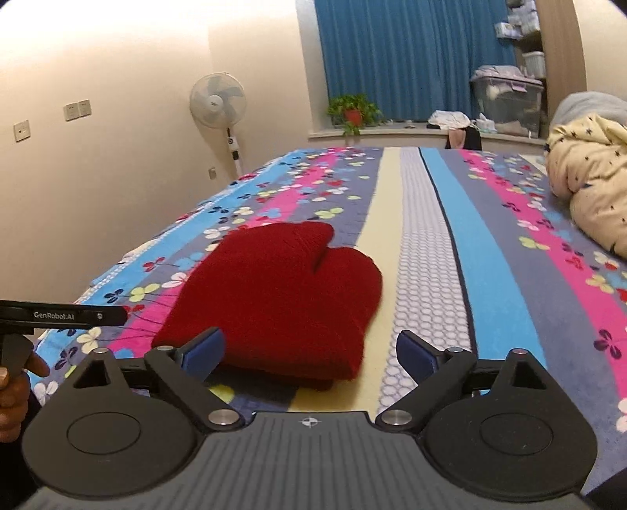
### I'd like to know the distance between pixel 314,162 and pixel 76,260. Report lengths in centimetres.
132.5 cm.

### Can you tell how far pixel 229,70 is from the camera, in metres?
1.937 m.

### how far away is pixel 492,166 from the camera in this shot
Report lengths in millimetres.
1119 mm.

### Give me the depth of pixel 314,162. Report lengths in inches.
53.7 in.

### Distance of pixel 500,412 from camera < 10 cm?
Yes.

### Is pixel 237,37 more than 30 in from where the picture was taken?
Yes.

